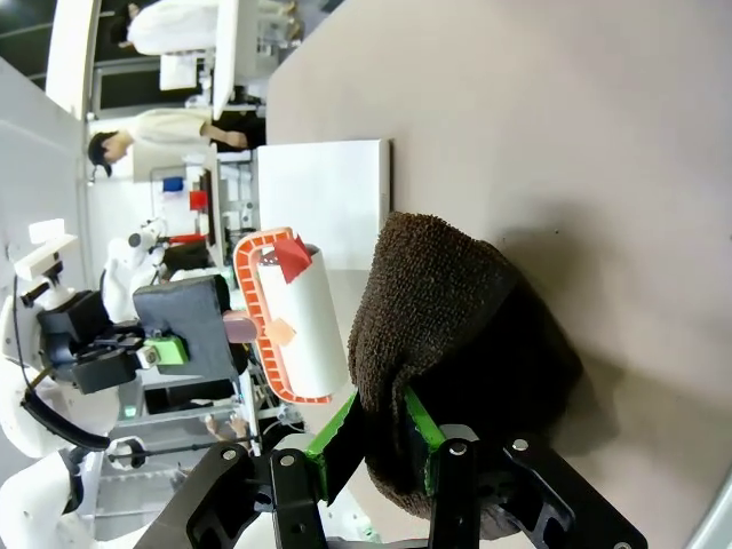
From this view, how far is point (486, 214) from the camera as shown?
0.228m

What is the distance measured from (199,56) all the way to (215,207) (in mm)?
3039

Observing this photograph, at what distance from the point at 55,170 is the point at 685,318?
5093 millimetres

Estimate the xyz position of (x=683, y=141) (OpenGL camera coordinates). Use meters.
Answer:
(0.117, 0.052, -0.116)

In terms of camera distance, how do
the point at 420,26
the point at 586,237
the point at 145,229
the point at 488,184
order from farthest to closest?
the point at 145,229 → the point at 420,26 → the point at 488,184 → the point at 586,237

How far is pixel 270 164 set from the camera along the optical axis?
1.139ft

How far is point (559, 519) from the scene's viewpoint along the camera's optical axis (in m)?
0.077

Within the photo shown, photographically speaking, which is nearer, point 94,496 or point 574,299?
point 574,299

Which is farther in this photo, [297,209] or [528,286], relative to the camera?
[297,209]

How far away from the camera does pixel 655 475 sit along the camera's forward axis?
13.4 centimetres

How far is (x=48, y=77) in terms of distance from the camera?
3.793 metres

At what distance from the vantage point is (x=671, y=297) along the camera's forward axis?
13.0 centimetres

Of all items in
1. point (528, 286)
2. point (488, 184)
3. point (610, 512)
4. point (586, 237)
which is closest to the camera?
point (610, 512)

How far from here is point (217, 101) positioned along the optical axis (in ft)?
4.977

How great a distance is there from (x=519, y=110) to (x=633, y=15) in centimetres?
8.1

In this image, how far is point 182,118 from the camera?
6.100 ft

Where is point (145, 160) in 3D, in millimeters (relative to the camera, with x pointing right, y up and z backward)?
(-2954, 1641, -4904)

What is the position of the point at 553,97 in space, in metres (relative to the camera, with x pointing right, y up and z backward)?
(0.088, 0.088, -0.171)

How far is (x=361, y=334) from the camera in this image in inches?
5.46

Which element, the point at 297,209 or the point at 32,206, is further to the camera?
the point at 32,206

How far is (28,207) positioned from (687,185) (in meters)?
4.229

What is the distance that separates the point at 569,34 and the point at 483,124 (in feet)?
0.252

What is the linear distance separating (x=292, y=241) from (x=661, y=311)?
0.674ft
